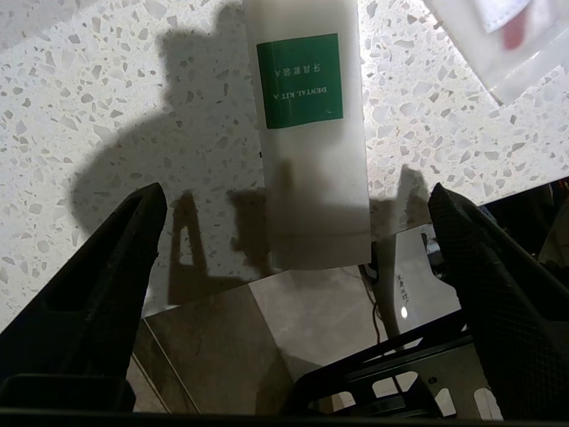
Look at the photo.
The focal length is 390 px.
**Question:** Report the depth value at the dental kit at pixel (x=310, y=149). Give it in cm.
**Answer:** ~14.2 centimetres.

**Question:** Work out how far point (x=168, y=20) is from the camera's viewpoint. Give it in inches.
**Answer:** ~5.3 inches.

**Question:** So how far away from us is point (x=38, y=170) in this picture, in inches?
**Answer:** ~6.0 inches.

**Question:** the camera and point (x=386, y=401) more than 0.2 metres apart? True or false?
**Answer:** True.

